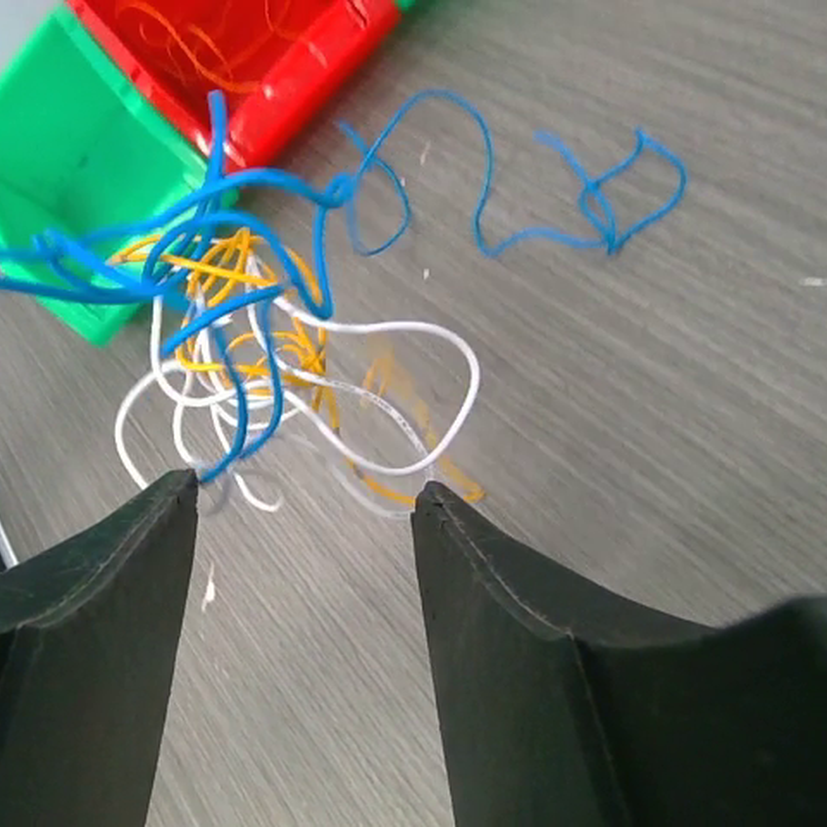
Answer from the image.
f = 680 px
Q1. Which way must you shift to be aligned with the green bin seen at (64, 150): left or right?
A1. left

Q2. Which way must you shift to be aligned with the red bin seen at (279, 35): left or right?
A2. left

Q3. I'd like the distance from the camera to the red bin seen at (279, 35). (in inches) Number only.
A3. 16.1

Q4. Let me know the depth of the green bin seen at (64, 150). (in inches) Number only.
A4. 18.4

